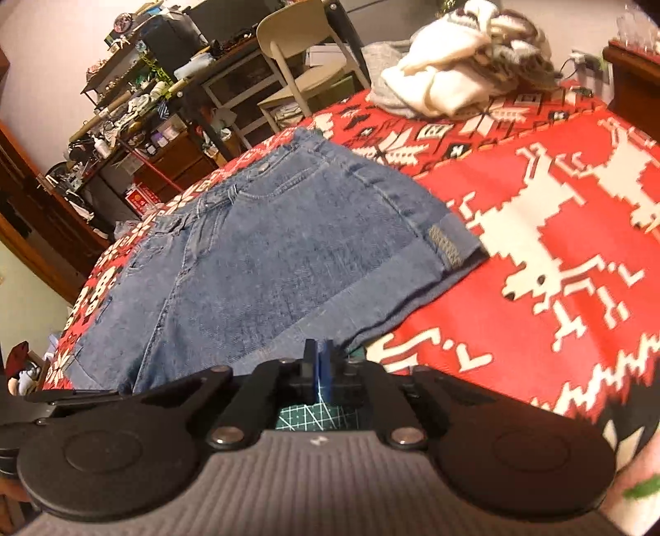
Compare the depth of the red patterned blanket seen at [536, 288] and the cream chair seen at [297, 62]. Which is farther?
The cream chair.
The cuffed leg hem seen at [412, 297] is how far from the camera?
7 inches.
Find the depth of pixel [342, 223].
9 inches.
What's the camera depth reading for pixel [309, 220]?
10 inches.
the depth at pixel [321, 19]?
34 inches.
From the camera's point of view, is pixel [312, 177] or pixel [85, 125] farther away?
Pixel [85, 125].
How far off is the red patterned blanket seen at [536, 288] from the cream chair seen at [297, 62]?
72 inches.
Find out if pixel [197, 161] is farther than 100 inches from the camera
No.
